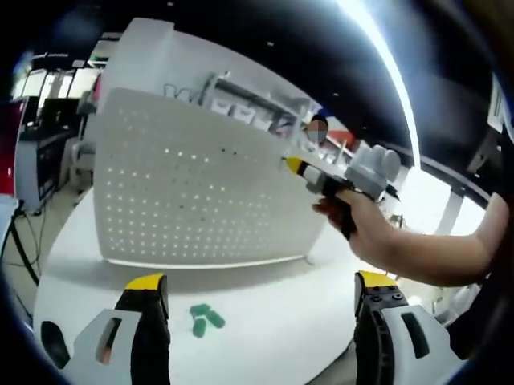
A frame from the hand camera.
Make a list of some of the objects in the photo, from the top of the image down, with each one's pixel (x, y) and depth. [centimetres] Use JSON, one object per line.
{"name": "metal shelf", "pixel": [224, 84], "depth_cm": 197.9}
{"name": "white perforated board", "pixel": [178, 184], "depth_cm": 29.5}
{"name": "green plastic piece", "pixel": [200, 310], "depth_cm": 28.6}
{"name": "green plastic piece", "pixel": [212, 316], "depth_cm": 28.4}
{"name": "green plastic piece", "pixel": [199, 329], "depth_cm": 24.3}

